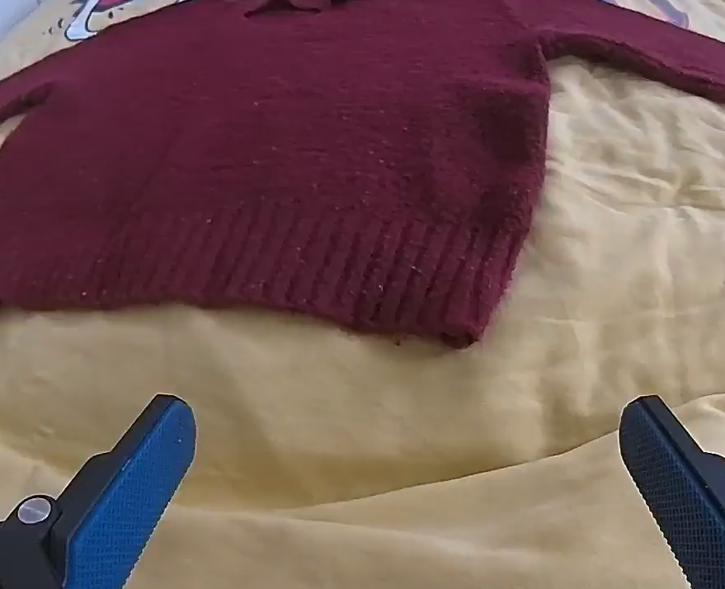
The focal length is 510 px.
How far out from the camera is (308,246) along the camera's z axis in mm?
286

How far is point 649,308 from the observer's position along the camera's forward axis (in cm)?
23.8

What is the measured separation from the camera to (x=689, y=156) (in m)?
0.301

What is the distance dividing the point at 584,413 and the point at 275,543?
5.69 inches

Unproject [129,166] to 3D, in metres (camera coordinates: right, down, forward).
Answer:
(-0.181, -0.094, 0.355)

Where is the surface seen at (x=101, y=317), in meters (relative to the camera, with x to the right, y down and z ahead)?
(-0.159, 0.016, 0.281)

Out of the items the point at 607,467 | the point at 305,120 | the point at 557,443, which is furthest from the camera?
the point at 305,120

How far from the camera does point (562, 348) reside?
0.766ft

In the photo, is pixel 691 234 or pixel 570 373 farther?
pixel 691 234

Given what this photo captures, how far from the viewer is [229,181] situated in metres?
0.327

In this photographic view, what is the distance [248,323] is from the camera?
0.866ft

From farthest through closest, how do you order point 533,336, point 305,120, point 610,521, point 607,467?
1. point 305,120
2. point 533,336
3. point 607,467
4. point 610,521

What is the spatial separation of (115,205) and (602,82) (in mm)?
390

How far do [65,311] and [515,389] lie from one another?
10.59 inches

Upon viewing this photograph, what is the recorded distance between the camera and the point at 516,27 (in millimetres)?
419

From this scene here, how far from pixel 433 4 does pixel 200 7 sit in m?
0.285

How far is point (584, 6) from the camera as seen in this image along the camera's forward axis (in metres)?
0.446

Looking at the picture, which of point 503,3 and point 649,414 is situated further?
point 503,3

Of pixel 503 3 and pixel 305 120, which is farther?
pixel 503 3

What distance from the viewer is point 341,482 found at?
0.703 feet

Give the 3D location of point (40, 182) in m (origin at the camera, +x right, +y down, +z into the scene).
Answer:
(-0.280, -0.088, 0.368)

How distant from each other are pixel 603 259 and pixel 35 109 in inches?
22.14

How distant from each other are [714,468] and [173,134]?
395mm
